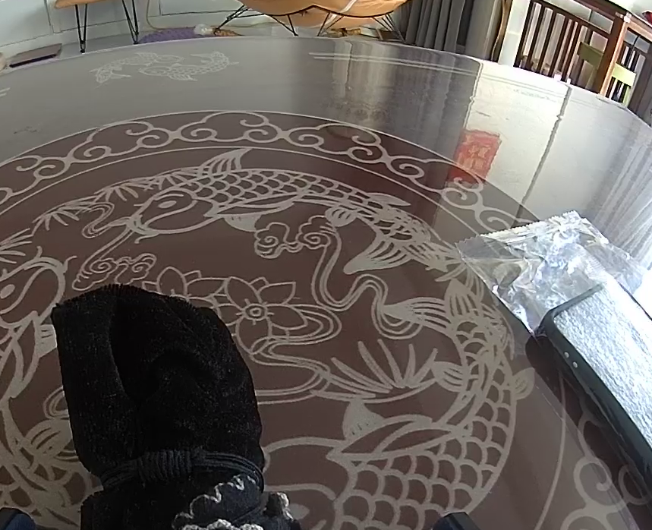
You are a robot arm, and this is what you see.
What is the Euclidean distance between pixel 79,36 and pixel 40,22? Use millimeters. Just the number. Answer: 254
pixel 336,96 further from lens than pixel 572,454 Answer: Yes.
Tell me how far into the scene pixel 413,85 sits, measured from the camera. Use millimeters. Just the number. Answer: 360
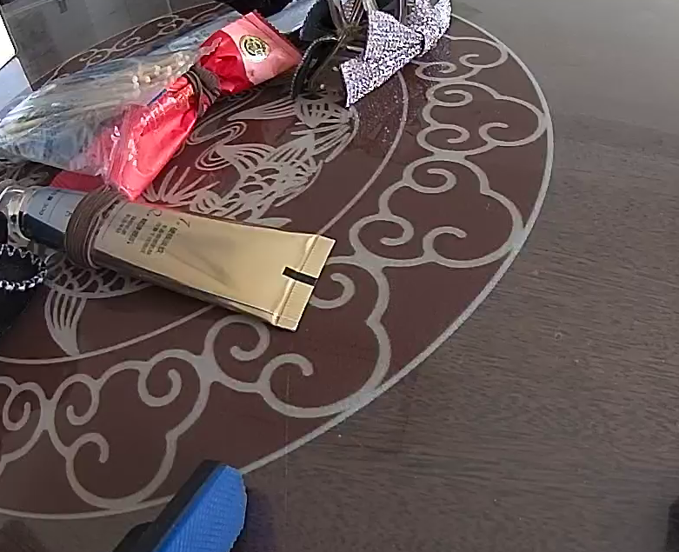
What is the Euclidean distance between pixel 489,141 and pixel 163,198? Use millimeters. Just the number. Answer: 121
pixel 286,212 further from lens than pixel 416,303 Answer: Yes.
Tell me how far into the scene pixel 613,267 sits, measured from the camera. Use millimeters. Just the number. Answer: 137
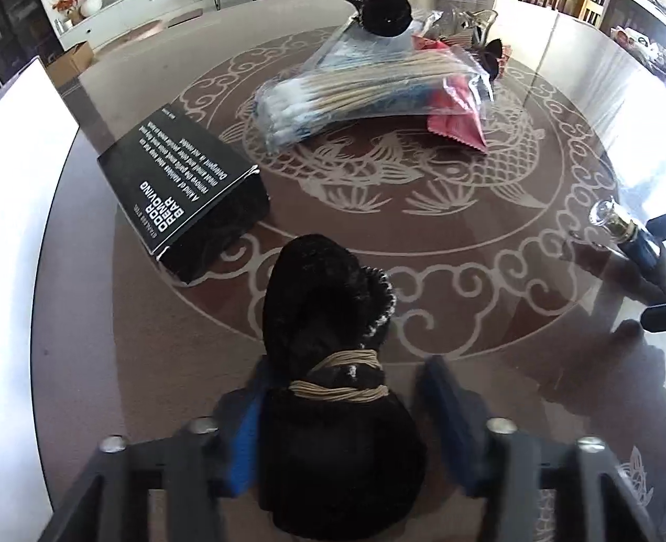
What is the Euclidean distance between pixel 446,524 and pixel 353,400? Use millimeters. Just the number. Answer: 75
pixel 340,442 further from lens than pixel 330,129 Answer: No.
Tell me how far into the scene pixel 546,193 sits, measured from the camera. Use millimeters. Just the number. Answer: 166
